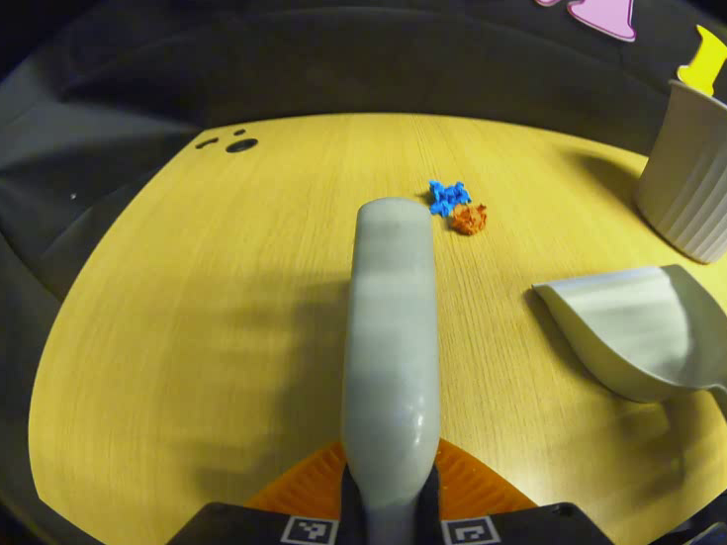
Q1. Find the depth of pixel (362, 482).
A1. Roughly 8.9 cm.

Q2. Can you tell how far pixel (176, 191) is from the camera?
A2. Roughly 38.2 cm.

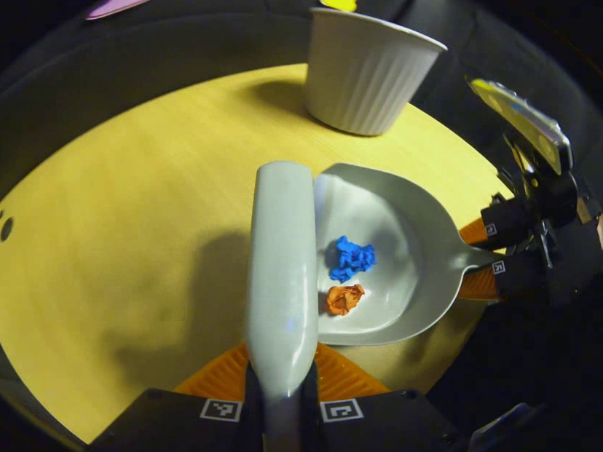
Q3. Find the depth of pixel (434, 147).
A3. Roughly 35.8 cm.

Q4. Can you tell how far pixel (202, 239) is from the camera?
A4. Roughly 21.7 cm.

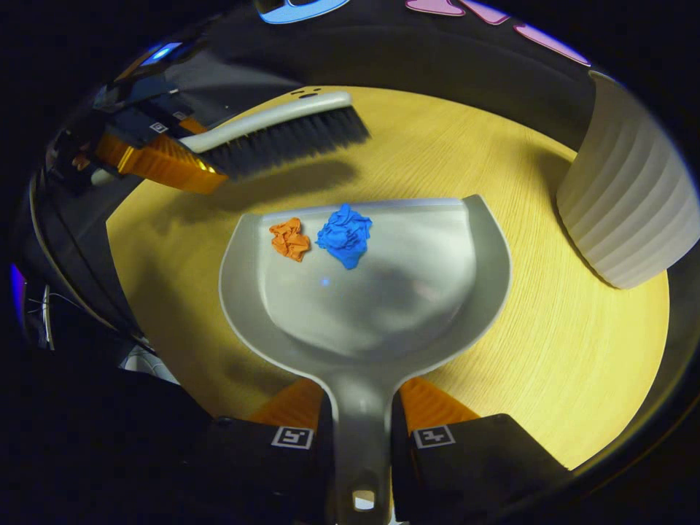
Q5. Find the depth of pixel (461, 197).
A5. Roughly 20.6 cm.

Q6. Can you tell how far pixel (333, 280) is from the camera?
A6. Roughly 17.1 cm.

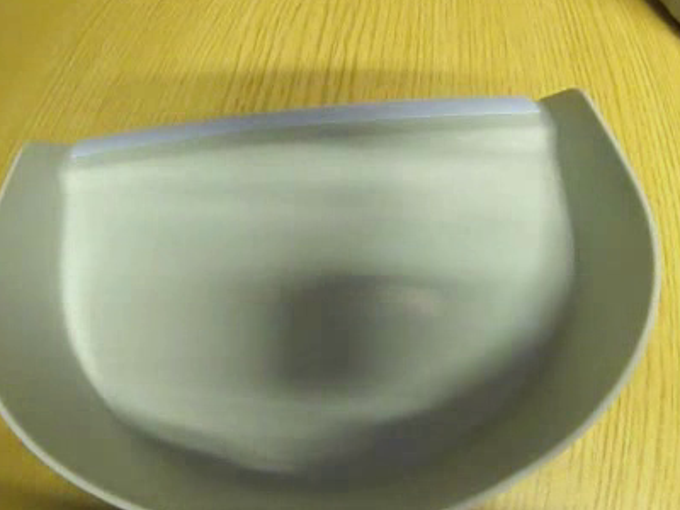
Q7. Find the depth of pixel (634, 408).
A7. Roughly 14.9 cm.

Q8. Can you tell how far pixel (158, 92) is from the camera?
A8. Roughly 20.6 cm.

